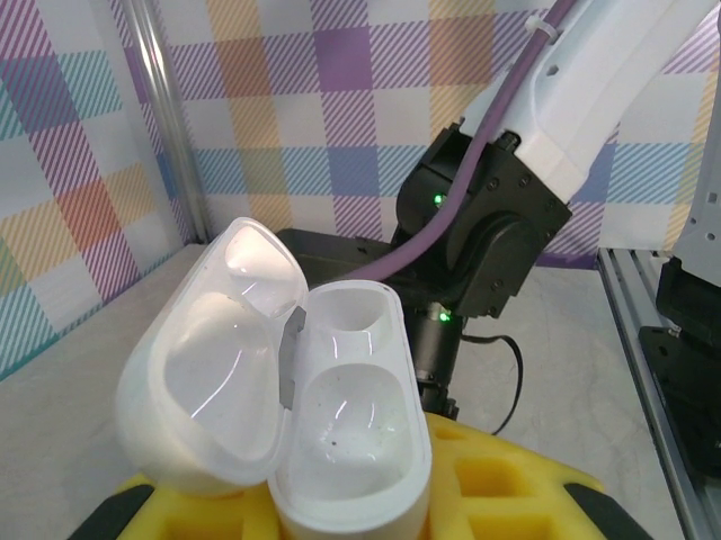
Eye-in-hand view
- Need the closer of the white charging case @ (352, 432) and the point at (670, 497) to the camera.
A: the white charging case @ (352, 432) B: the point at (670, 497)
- A
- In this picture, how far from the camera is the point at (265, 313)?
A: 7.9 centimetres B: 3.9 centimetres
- A
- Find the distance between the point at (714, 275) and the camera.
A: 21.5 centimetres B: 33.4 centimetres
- B
